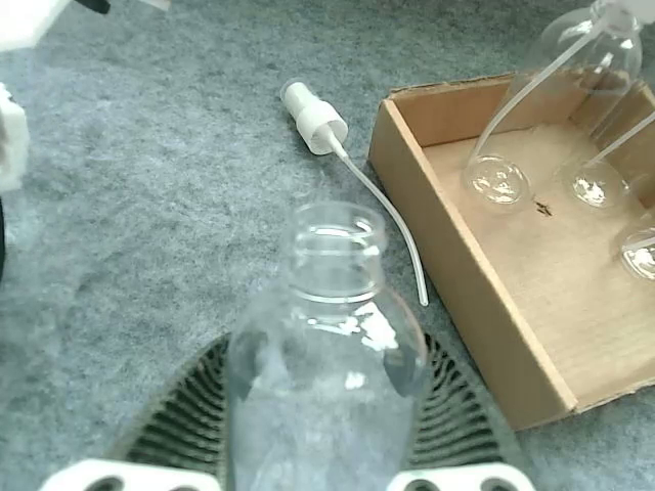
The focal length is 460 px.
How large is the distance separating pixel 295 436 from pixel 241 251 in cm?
12.9

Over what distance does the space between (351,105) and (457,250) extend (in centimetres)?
12.9

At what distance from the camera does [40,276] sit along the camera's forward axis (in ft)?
0.627

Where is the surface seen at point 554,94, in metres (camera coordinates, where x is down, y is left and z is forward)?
(-0.063, -0.090, 0.193)

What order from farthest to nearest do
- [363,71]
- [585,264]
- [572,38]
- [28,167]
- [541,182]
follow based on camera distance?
[363,71], [541,182], [585,264], [28,167], [572,38]

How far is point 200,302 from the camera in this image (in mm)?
196

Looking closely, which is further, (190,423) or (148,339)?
(148,339)

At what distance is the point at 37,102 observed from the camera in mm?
238

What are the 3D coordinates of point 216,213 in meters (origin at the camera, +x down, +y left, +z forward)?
(-0.016, 0.059, 0.220)

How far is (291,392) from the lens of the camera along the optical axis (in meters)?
0.094

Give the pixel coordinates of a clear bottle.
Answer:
(330, 297)

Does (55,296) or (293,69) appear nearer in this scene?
(55,296)

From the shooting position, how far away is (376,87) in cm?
28.7

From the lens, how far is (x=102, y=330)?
18.4cm

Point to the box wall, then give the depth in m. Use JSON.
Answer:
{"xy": [441, 224], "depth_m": 0.194}

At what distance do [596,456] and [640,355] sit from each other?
0.057m

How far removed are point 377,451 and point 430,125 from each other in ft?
0.619

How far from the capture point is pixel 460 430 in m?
0.089

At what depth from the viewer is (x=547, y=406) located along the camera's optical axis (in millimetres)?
159
